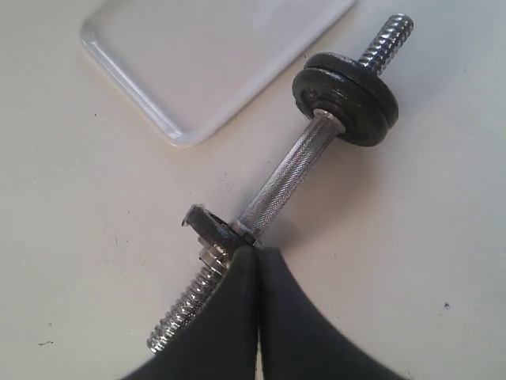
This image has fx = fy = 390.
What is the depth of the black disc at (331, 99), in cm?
32.1
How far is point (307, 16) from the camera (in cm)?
41.4
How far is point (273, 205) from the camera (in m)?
0.314
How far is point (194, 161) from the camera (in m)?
0.389
